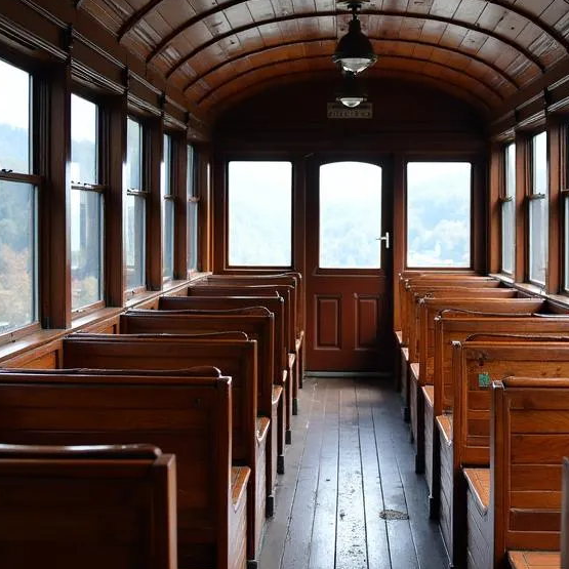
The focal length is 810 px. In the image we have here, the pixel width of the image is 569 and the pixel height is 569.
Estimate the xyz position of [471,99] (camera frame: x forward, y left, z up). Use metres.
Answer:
(7.77, -1.84, 1.82)

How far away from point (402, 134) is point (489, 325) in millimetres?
4309

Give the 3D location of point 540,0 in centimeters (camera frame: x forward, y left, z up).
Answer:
(469, -154, 171)

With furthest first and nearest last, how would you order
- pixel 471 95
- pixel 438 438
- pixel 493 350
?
pixel 471 95 > pixel 438 438 > pixel 493 350

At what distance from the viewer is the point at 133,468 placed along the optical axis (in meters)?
1.68

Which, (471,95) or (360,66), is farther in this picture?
(471,95)

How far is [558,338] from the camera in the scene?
3.74 meters

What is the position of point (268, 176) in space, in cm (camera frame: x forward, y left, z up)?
(835, 16, 112)

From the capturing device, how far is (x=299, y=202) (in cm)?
828

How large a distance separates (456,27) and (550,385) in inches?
165

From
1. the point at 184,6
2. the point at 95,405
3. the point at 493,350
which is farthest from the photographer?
the point at 184,6

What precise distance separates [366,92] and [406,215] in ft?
4.74

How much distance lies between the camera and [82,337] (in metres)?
3.78

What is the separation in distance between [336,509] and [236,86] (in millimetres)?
4540

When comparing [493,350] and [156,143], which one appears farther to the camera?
[156,143]

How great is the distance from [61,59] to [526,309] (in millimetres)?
3225

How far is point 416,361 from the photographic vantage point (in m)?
5.40

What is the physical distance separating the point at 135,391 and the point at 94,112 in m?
2.89

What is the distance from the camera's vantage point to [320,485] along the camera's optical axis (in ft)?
15.4

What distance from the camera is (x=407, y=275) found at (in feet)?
23.5

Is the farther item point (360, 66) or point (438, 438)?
point (360, 66)

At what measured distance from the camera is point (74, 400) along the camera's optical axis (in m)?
2.60

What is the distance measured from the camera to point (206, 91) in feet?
23.5
